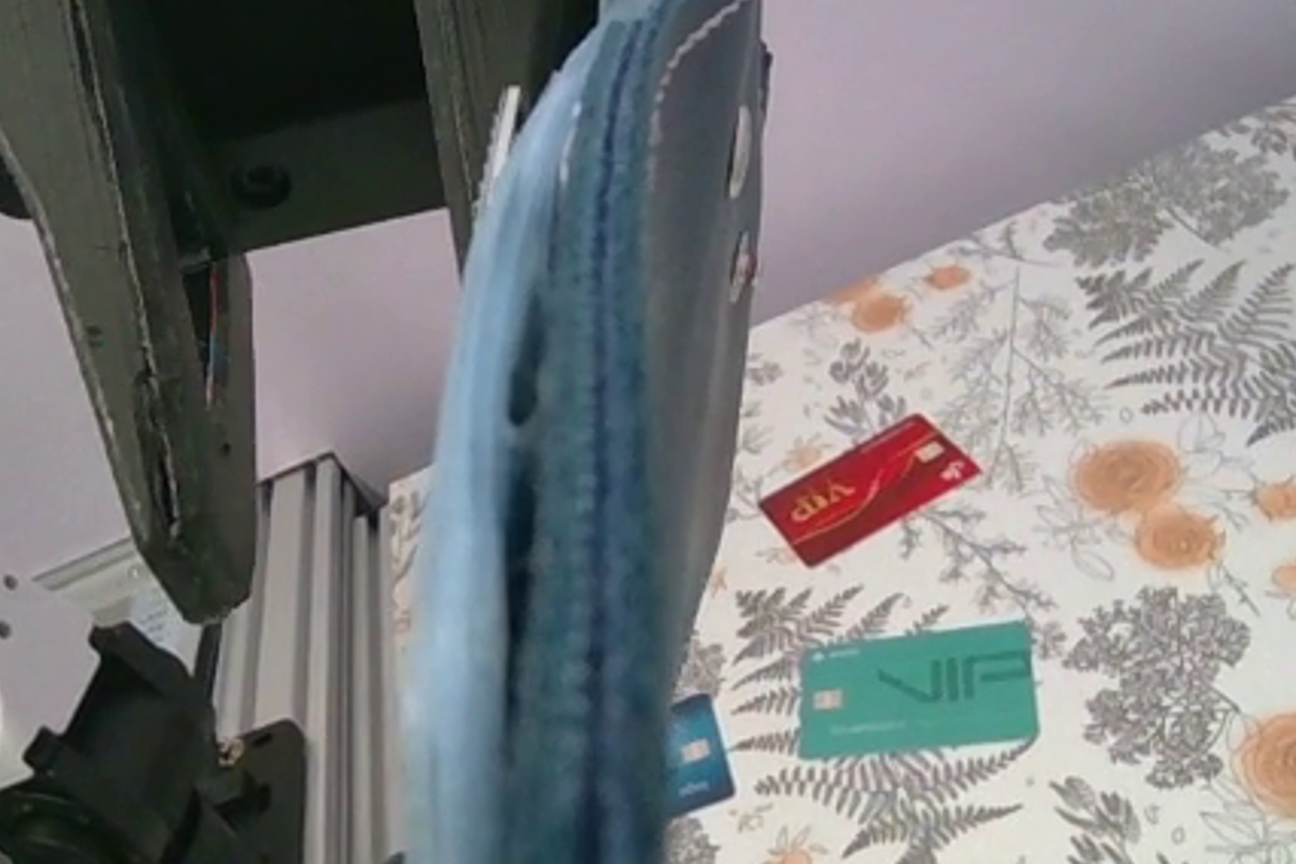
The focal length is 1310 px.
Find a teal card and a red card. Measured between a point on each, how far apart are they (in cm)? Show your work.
Teal card: pixel (929, 689), depth ≈ 48.7 cm
Red card: pixel (902, 466), depth ≈ 57.9 cm
Gap in the image plane ≈ 8.4 cm
Depth gap = 57.9 − 48.7 = 9.2 cm
Distance = √(gap in the image plane² + depth gap²) = √(8.4² + 9.2²) = 12.5 cm
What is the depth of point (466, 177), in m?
0.110
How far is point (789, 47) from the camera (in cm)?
66.0
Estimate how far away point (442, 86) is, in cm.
11.1
